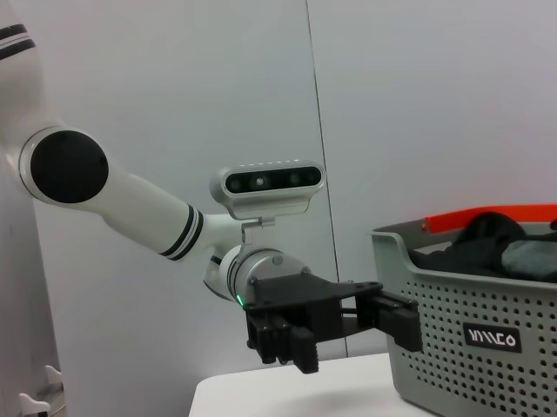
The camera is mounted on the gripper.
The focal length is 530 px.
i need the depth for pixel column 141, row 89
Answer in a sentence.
From where the picture was taken, pixel column 141, row 89 is about 697 mm away.
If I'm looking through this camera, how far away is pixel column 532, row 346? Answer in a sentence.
Pixel column 532, row 346 appears at a camera distance of 440 mm.
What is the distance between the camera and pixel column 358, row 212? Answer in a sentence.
Judging by eye, pixel column 358, row 212 is 735 mm from the camera.
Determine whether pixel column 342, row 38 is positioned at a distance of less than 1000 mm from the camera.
Yes.
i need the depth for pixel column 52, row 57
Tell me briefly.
Pixel column 52, row 57 is at a depth of 686 mm.
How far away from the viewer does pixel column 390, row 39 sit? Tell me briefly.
The scene depth at pixel column 390, row 39 is 707 mm.
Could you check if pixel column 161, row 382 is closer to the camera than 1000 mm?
Yes.
